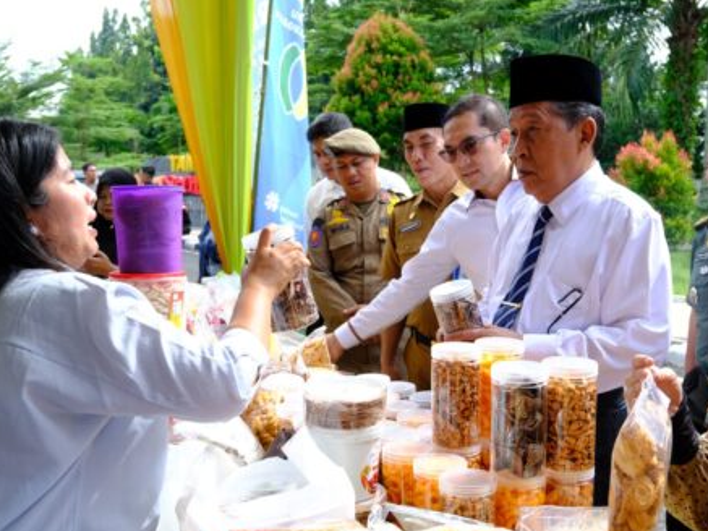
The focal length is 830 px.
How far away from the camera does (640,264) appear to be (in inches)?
95.5

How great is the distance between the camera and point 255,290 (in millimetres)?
1800

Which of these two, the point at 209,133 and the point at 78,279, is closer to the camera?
the point at 78,279

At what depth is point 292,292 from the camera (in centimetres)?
231

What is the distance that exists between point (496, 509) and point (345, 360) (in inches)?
122

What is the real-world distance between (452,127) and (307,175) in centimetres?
90

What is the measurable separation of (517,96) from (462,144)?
106cm

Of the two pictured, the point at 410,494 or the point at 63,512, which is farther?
the point at 410,494

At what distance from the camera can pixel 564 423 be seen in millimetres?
1659

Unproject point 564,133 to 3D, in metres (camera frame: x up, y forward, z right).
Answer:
(0.42, 2.62, 0.67)

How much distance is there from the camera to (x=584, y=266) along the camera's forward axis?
2530mm

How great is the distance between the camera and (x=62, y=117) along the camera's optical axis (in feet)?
97.0

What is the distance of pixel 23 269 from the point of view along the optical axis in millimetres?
1509

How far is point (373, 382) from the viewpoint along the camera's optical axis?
74.1 inches

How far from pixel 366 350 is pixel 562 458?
309 centimetres

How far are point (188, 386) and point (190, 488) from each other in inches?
12.0

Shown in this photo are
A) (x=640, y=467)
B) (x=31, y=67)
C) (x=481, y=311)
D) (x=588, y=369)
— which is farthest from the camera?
(x=31, y=67)

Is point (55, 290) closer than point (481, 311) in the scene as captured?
Yes

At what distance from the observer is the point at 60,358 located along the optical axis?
1.40m

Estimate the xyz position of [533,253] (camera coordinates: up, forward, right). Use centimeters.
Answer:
(4, 266, 58)

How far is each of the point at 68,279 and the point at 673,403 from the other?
1121 millimetres

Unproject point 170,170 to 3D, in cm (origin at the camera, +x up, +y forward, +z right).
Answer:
(301, 2716, -581)

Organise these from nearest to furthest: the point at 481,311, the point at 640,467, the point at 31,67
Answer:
1. the point at 640,467
2. the point at 481,311
3. the point at 31,67
